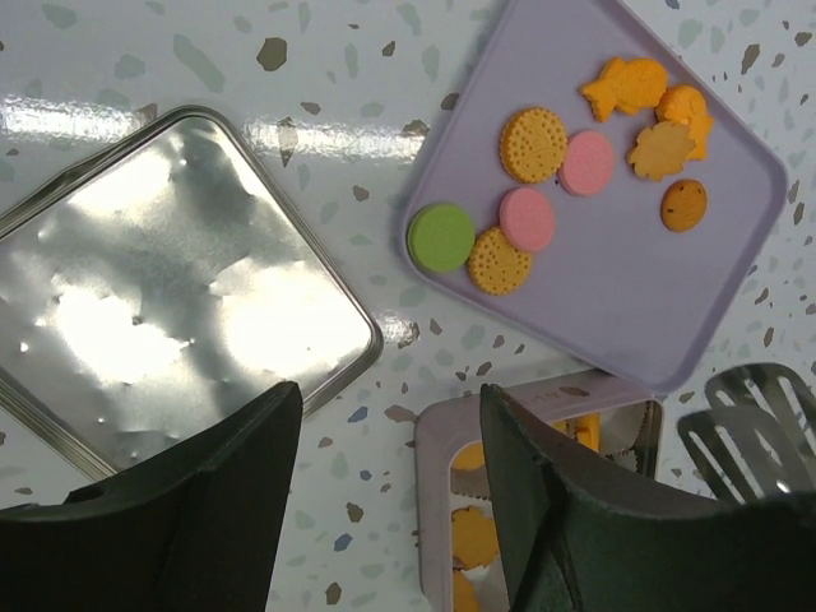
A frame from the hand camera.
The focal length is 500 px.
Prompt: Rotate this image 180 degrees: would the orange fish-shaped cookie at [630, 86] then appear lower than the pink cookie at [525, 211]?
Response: yes

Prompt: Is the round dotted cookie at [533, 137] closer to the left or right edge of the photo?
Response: right

